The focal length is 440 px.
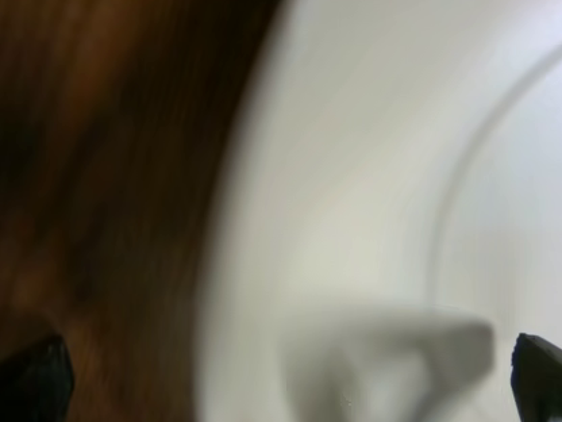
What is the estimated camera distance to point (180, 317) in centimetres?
10.6

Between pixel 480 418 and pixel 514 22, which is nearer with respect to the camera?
pixel 514 22

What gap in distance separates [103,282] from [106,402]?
0.110 feet

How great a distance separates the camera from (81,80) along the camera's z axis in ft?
0.304

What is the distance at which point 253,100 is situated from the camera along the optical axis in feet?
0.304

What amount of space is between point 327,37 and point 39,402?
0.302 ft

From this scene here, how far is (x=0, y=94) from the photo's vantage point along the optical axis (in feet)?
0.308

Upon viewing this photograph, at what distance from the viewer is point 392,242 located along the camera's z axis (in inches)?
3.93

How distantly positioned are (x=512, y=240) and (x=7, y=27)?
119mm

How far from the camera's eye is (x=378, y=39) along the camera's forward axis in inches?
3.49

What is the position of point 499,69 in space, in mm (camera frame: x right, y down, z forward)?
(45, -29, 89)

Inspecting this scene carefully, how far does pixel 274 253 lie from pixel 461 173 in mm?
45

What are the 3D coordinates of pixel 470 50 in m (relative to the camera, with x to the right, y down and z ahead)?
(0.039, -0.033, 0.089)

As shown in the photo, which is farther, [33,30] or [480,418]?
[480,418]

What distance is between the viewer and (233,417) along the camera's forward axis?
0.113 metres

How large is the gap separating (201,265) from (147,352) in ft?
0.089

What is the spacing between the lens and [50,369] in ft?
0.291

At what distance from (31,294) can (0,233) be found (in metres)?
0.016

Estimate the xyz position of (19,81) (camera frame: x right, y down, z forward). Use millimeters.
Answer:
(-56, -28, 93)

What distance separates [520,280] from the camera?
0.332ft
